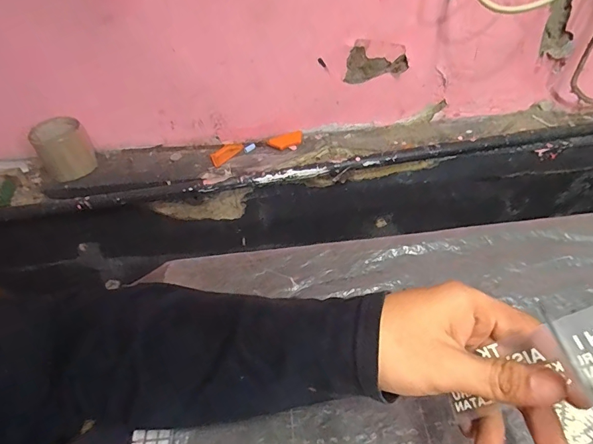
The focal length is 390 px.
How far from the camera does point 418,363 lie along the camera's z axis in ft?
0.70

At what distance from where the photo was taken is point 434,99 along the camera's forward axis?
0.77m

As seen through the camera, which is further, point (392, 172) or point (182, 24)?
point (392, 172)

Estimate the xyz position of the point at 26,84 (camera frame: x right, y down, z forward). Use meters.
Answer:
(-0.563, -0.287, 0.816)

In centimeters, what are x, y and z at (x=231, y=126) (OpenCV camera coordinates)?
(-13.2, -19.4, 79.4)

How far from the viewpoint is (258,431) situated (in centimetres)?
29.8

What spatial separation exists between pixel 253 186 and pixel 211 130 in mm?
154

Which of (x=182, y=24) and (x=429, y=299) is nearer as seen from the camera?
(x=429, y=299)

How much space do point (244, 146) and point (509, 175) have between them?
20.54 inches

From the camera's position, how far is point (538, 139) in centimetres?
72.2

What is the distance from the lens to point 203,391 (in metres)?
0.28

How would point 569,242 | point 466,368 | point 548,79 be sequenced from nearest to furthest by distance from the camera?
point 466,368
point 569,242
point 548,79

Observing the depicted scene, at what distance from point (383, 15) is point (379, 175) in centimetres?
27.5

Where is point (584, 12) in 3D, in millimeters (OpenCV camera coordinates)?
(492, -358, 669)

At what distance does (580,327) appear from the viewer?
0.21 m

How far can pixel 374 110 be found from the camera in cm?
77.7

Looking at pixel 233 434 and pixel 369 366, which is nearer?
pixel 369 366

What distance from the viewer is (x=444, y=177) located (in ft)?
2.50

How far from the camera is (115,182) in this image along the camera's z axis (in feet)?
2.46

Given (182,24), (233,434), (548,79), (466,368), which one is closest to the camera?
(466,368)

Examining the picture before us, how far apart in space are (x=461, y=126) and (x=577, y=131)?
198 mm

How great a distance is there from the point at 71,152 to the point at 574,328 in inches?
33.14

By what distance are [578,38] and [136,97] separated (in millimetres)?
849
